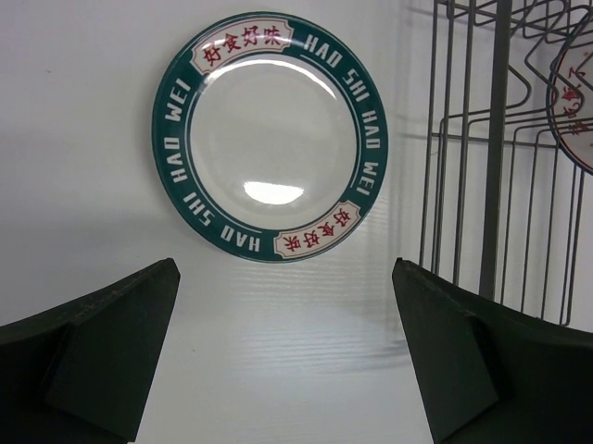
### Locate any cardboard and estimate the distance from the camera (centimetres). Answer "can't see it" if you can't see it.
can't see it

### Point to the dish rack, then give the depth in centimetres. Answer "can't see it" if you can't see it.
column 499, row 158, 22cm

